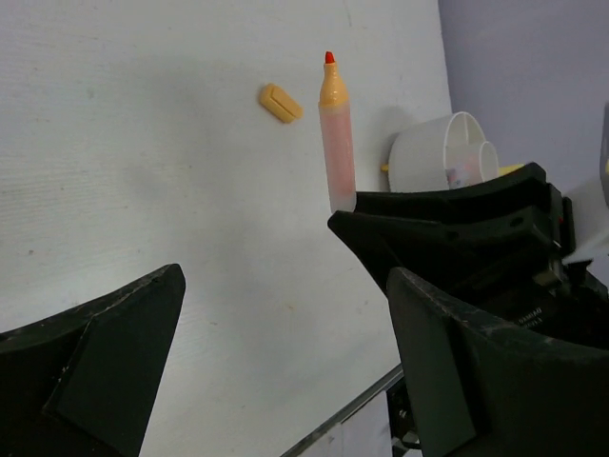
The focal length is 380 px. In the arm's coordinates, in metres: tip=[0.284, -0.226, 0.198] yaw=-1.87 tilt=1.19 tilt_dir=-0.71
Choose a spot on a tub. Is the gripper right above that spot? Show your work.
Tub: at (432, 151)
Spot straight below the gripper: (119, 276)
Gap right in the picture ≈ 0.315 m
Gap up in the picture ≈ 0.152 m
Picture right, in the arm's axes = (cos(yaw), sin(yaw)) = (cos(-1.87), sin(-1.87)) = (-0.295, -0.956)
Picture up, in the arm's axes = (-sin(yaw), cos(yaw)) = (0.956, -0.295)
Move = gap right * picture right + gap up * picture up = 0.315 * (-0.295, -0.956) + 0.152 * (0.956, -0.295) = (0.052, -0.346) m
Goal = tip + move = (0.284, -0.226) + (0.052, -0.346) = (0.336, -0.572) m
Distance to move = sqrt(0.052^2 + (-0.346)^2) = 0.350 m
Lined up (within 0.02 m)? 0.350 >= 0.02, so no
